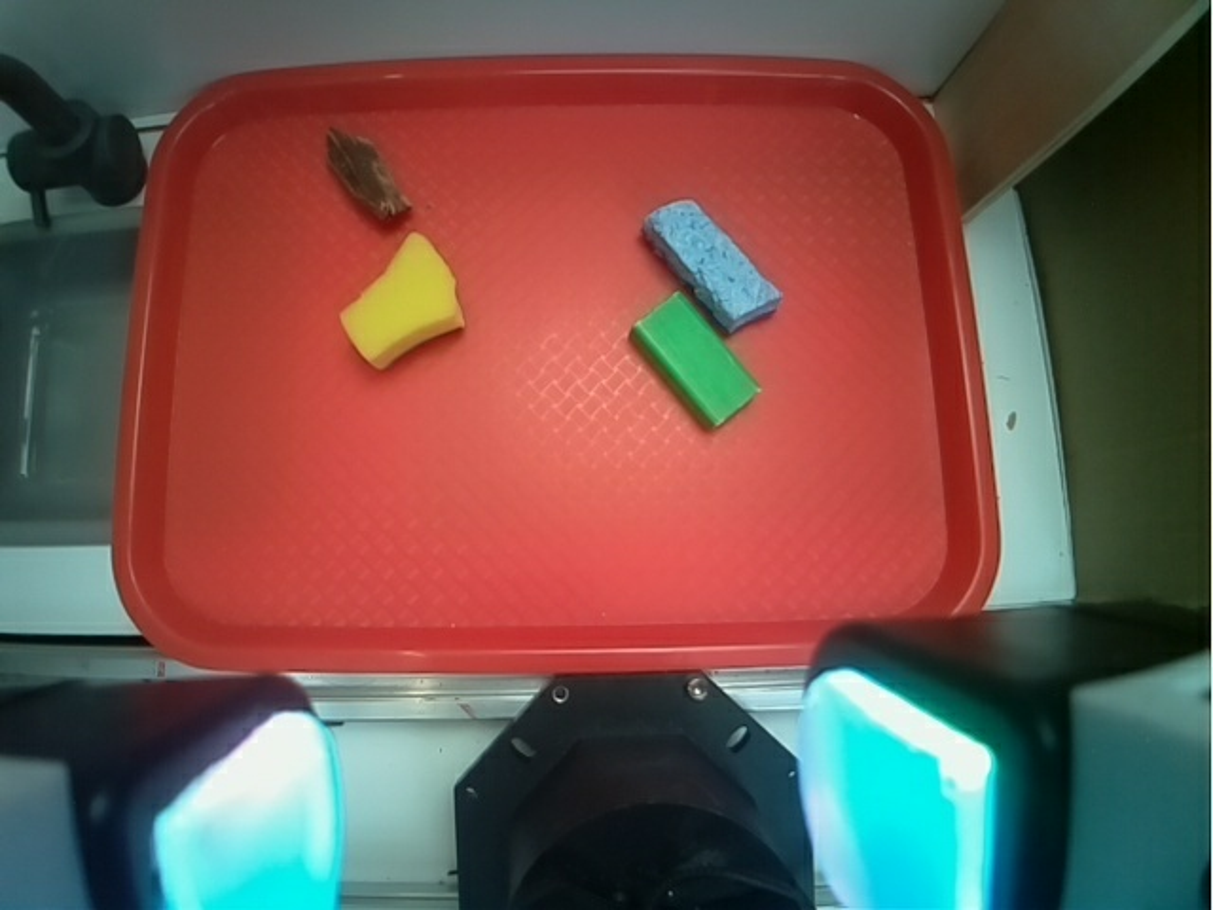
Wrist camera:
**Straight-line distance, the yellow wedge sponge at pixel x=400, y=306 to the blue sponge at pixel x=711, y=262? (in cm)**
Around 14.8 centimetres.

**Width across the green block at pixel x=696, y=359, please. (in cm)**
Around 3.3 centimetres.

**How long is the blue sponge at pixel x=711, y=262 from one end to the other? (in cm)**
Around 7.0 centimetres.

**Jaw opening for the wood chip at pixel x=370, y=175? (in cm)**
Around 2.4 centimetres.

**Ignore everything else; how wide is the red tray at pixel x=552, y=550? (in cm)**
Around 41.3 centimetres.

